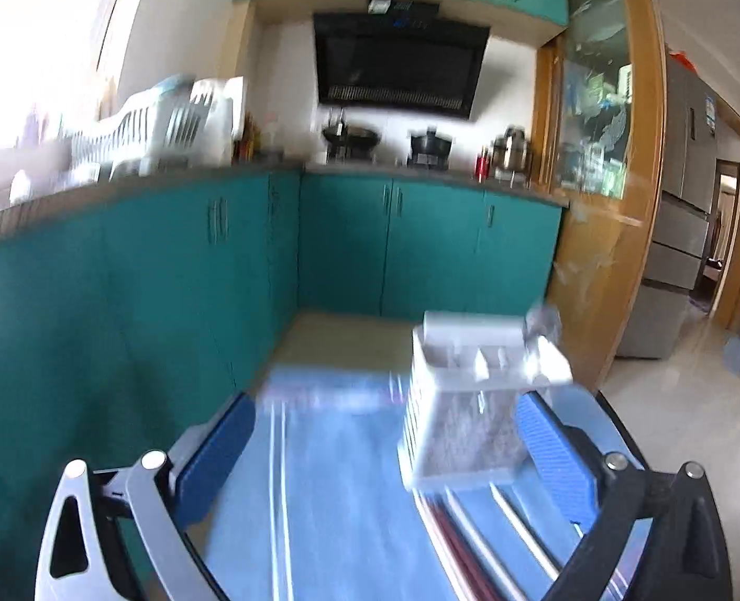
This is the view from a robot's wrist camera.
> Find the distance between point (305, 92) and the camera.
63.3 in
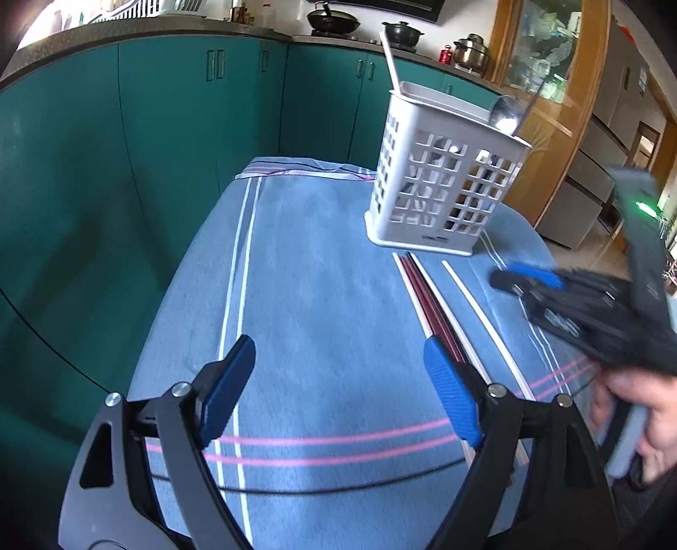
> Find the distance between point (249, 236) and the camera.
10.2 in
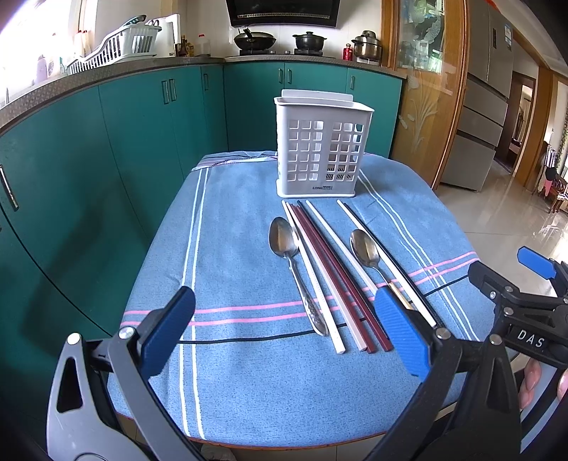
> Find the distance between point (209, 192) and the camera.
14.5 in
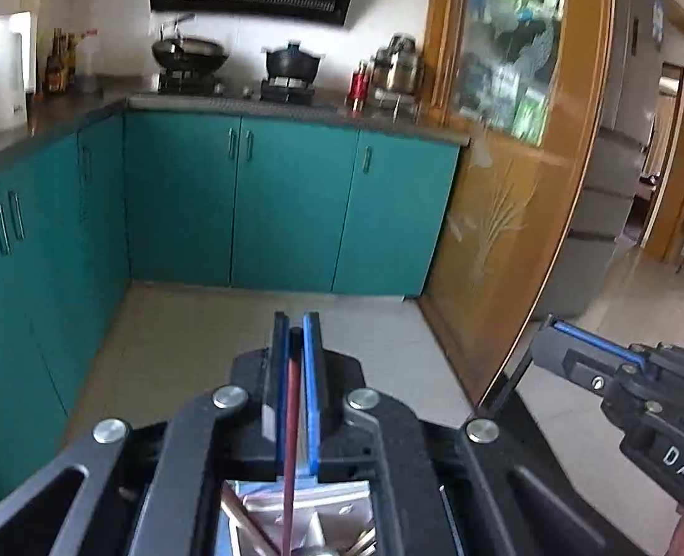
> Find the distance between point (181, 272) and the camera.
56.3 in
